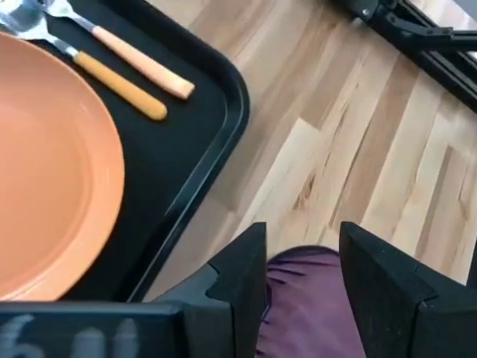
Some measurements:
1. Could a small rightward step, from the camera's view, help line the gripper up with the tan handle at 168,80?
no
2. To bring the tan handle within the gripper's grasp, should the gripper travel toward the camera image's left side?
yes
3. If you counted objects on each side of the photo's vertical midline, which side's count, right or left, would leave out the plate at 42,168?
right
